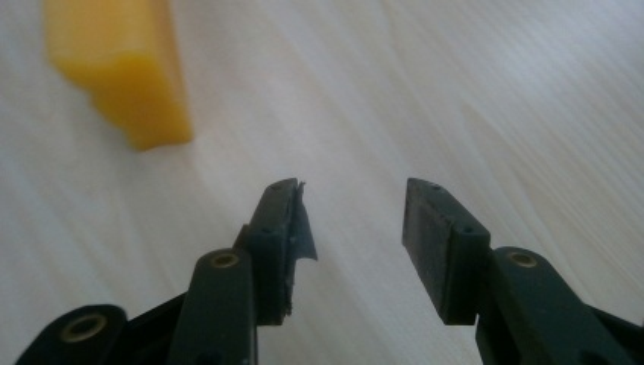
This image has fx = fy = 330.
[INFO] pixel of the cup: Not in this picture
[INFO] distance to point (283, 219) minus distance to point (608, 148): -13.0 cm
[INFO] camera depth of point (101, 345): 5.1 cm
